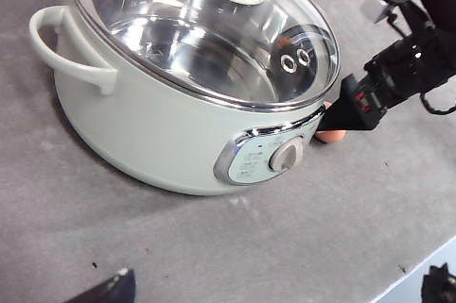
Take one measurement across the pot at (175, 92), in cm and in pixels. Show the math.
True span: about 25.5 cm
Opposite edges: (54, 82), (338, 82)
Span in the image = 338 - 54 = 284 px
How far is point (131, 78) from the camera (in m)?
0.307
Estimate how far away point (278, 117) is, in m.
0.349
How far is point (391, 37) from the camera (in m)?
0.814
